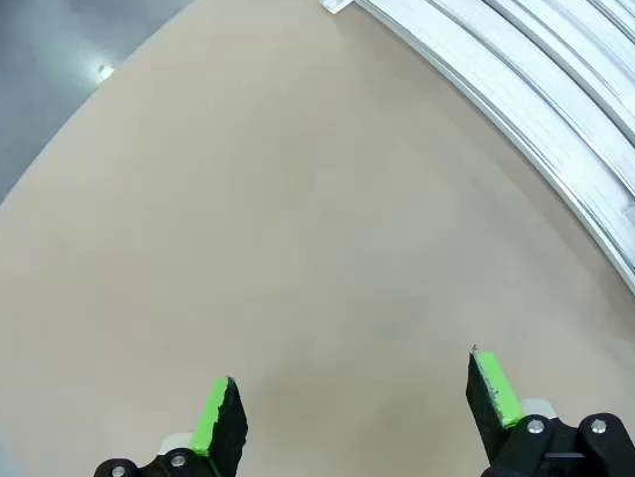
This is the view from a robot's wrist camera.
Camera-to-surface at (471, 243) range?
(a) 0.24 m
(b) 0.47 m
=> a
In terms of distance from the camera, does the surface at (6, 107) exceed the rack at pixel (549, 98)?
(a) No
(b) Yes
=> b
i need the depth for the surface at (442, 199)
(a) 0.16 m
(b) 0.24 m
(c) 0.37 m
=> b
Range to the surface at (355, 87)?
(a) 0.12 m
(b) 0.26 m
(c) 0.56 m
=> b
